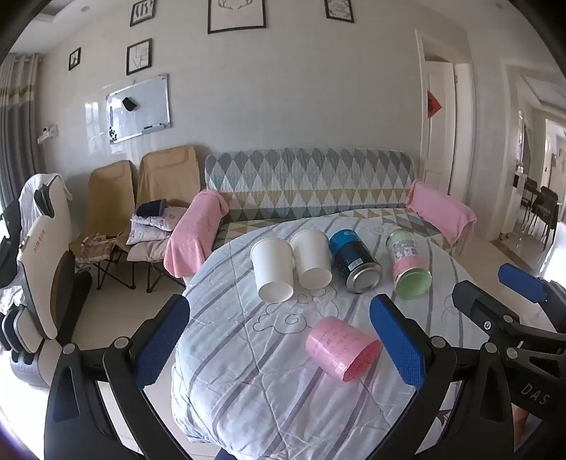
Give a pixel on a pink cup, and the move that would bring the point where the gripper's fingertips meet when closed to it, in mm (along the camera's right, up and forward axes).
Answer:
[342,351], offset (64, -82, 55)

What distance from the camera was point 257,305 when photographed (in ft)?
1.04

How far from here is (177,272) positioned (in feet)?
2.91

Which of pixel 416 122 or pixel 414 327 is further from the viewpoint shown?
pixel 416 122

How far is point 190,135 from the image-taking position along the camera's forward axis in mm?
1351

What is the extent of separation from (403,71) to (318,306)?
6.491 feet

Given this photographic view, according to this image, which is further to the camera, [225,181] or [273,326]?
[225,181]

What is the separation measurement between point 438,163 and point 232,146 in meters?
2.42

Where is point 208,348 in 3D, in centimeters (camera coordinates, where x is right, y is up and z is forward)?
(-9.1, -15.0, 24.5)

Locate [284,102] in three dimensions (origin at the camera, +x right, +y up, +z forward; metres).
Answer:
(0.047, 0.906, 1.314)

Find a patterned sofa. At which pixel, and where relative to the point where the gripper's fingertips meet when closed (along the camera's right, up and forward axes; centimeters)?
(311,187), offset (22.2, 33.4, 126.1)

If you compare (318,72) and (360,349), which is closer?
(360,349)

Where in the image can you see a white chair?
(38, 255)

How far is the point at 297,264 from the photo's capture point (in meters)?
0.34

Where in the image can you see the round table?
(268, 396)

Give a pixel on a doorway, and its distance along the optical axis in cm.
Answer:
[442,117], 178.9 cm

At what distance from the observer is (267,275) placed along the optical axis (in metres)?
0.30

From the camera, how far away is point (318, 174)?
1382mm

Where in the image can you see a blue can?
(354, 261)

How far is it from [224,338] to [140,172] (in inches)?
61.21

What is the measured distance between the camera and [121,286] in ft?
4.39

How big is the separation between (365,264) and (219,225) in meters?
1.11

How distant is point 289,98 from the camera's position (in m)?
1.30
